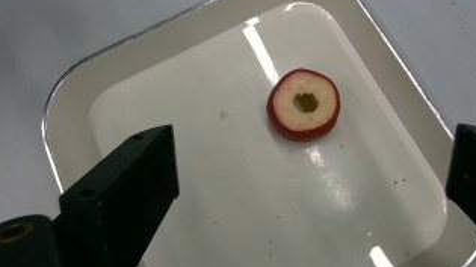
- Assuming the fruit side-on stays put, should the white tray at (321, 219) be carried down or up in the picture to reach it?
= up
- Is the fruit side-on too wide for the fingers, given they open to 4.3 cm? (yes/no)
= No
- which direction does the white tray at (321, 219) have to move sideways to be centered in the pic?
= left
